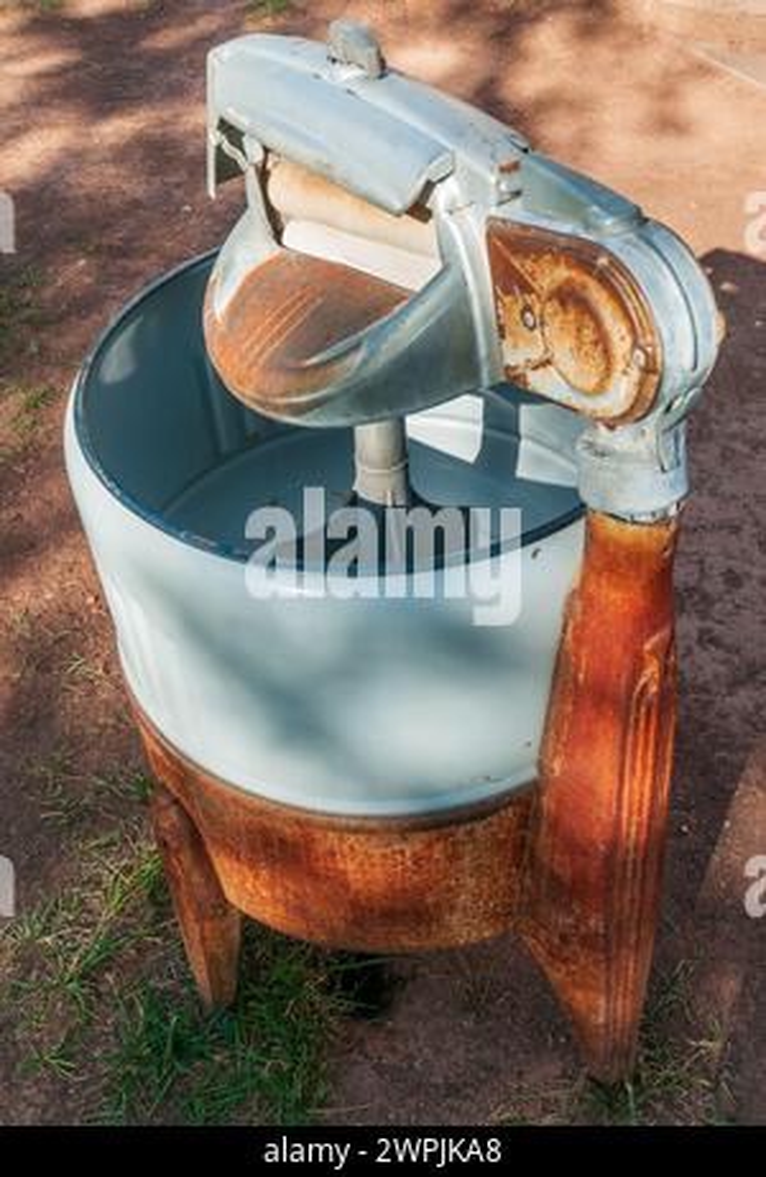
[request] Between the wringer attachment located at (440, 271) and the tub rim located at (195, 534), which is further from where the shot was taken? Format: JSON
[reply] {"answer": "tub rim"}
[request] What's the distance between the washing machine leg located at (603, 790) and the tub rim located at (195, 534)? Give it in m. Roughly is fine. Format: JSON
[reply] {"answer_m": 0.55}
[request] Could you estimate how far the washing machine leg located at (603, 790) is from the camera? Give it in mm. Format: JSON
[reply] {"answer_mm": 2275}
